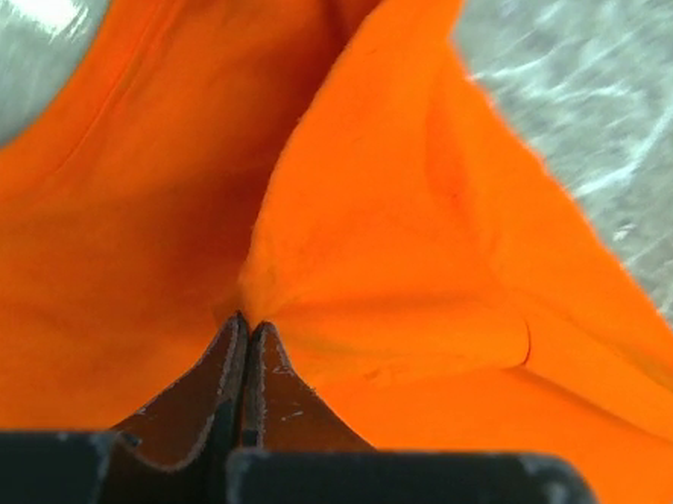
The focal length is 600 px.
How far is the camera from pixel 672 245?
43.5 cm

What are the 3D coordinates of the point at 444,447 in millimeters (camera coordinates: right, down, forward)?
(66, 120, 370)

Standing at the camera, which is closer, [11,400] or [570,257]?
[11,400]

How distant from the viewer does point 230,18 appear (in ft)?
0.752

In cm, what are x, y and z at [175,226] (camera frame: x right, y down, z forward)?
(-6.5, -1.0, 23.6)

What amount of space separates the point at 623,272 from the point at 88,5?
353 millimetres

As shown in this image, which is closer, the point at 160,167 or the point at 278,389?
the point at 278,389

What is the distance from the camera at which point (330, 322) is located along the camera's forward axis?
27.5 cm

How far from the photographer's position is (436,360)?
32.5 cm

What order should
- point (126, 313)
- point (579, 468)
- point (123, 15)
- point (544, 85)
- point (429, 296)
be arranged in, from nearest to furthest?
point (123, 15) < point (126, 313) < point (429, 296) < point (544, 85) < point (579, 468)

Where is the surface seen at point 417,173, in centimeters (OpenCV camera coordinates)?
(3.7, -3.7, 28.7)

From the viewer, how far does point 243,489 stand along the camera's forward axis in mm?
31

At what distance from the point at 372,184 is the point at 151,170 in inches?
3.85

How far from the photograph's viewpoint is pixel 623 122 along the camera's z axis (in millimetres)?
370

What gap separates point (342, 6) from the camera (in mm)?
248

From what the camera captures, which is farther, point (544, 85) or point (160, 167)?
point (544, 85)

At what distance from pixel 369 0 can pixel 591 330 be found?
0.842ft

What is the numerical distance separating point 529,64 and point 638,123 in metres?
0.103

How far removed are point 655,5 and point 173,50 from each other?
0.926 ft

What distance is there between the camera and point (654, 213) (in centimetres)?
41.3

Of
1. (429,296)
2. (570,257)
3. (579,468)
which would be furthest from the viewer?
(579,468)

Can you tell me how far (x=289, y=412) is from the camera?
8.7 cm

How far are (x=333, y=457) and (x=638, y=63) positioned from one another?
390 millimetres
